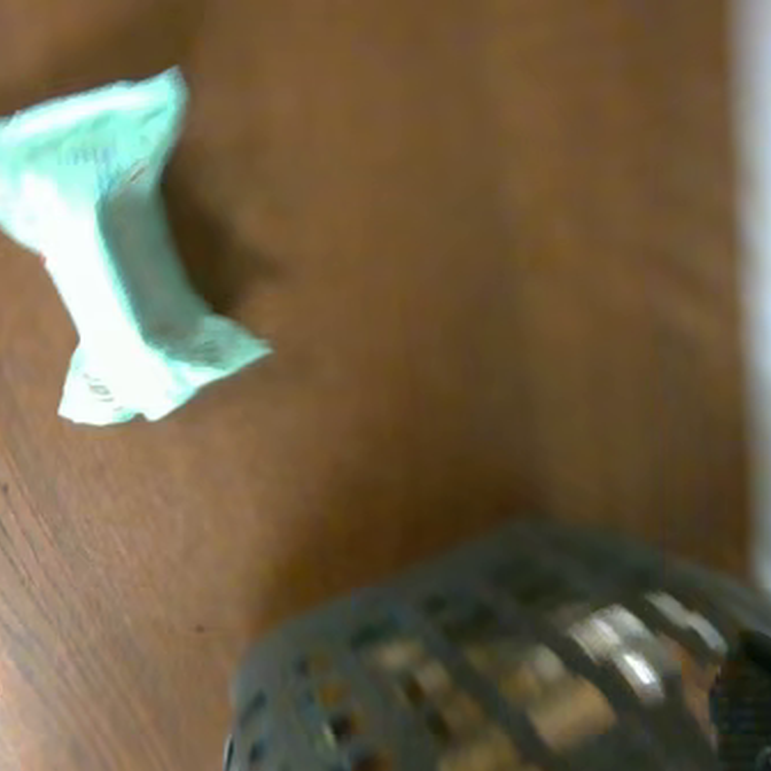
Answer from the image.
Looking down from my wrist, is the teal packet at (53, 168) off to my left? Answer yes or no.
yes
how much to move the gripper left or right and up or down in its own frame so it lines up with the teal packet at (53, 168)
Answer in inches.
3.8in to the left and 1.5in up
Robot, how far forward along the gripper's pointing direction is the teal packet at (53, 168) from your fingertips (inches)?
7.1in
